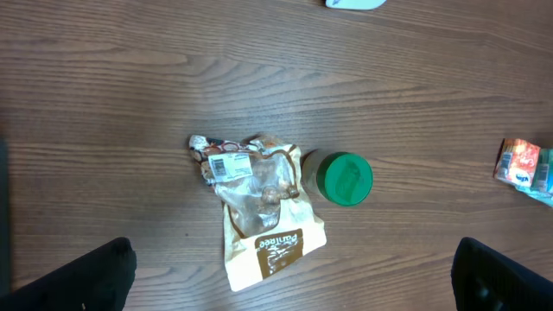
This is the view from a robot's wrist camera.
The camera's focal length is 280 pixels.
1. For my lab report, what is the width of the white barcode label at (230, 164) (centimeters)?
Close to 4 cm.
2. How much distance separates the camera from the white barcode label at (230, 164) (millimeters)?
Roughly 346 mm from the viewpoint.
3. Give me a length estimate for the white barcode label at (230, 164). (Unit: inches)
It measures roughly 2 in.
